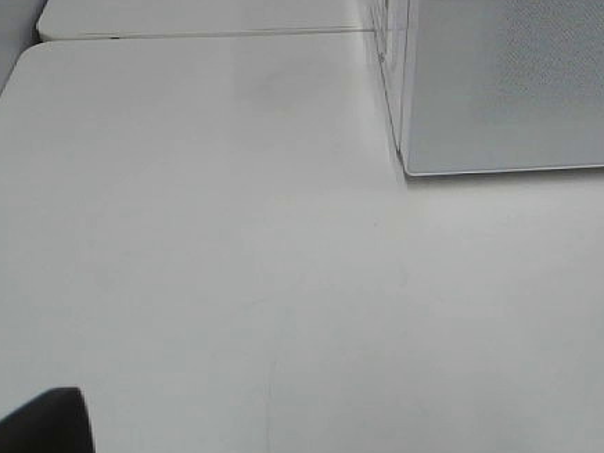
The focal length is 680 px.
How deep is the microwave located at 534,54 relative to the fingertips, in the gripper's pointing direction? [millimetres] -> Looks like 382 millimetres.
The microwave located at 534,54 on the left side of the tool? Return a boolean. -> false
